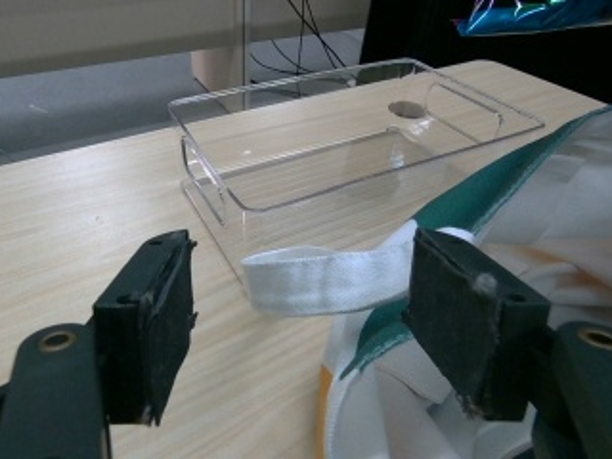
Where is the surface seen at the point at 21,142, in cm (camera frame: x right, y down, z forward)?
(-113.4, -34.8, 155.3)

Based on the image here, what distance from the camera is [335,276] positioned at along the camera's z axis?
0.536 ft

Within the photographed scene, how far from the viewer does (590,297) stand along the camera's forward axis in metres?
0.29

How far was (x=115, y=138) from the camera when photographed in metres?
1.63

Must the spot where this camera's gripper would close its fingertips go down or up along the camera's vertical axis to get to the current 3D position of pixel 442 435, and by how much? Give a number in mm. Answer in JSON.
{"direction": "down", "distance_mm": 91}

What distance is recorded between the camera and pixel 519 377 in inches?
3.00

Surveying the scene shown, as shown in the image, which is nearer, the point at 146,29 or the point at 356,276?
the point at 356,276

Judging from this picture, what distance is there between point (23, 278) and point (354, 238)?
24.6 centimetres

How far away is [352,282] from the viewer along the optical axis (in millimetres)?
161

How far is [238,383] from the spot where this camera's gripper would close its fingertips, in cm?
15.0

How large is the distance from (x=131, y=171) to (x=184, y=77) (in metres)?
1.98

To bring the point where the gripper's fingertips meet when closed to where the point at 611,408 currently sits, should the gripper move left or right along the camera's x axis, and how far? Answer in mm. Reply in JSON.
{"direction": "right", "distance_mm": 39}

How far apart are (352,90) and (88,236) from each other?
304mm

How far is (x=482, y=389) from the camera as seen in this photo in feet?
0.25

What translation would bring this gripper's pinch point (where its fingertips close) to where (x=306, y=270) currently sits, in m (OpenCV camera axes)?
(0.001, 0.009, 0.053)

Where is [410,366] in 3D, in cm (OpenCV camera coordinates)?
(5.2, 6.9, 21.6)

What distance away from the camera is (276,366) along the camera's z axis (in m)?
0.24

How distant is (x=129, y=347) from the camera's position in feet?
0.22

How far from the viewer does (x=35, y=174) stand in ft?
1.19

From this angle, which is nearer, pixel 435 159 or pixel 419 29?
pixel 435 159

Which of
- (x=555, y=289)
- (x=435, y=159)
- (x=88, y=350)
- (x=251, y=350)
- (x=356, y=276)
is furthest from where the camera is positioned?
(x=435, y=159)

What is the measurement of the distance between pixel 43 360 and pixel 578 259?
30.3cm

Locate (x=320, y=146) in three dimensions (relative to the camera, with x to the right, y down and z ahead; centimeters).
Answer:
(1.4, -8.7, 43.8)

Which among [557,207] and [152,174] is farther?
[152,174]

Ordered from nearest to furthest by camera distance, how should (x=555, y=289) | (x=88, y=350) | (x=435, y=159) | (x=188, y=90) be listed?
1. (x=88, y=350)
2. (x=555, y=289)
3. (x=435, y=159)
4. (x=188, y=90)

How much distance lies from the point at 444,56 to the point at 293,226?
1261 mm

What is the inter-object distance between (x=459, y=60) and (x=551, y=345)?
57.68 inches
